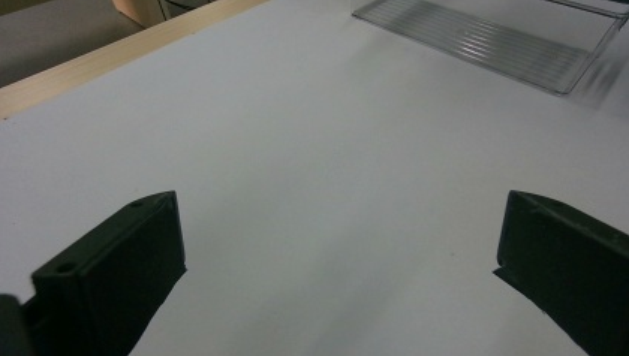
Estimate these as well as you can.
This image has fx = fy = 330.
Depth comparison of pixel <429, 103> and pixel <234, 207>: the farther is pixel <429, 103>.
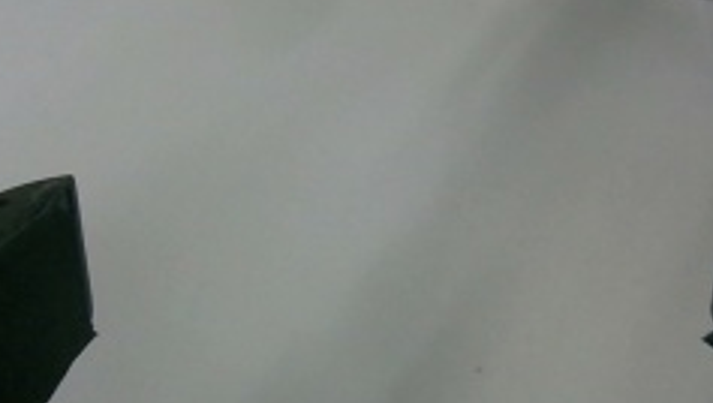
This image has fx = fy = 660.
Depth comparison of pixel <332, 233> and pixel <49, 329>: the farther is pixel <332, 233>.
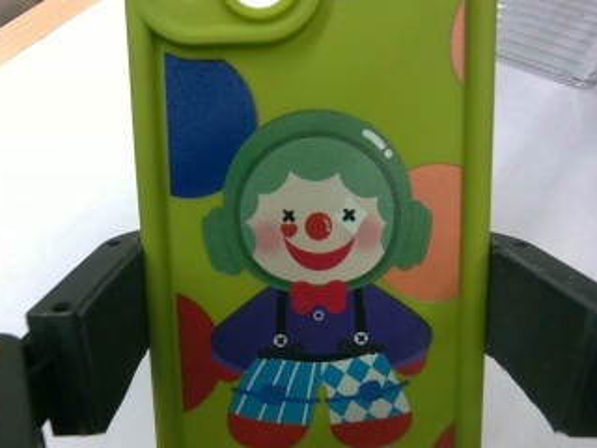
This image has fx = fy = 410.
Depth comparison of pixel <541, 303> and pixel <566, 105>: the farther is pixel <566, 105>.
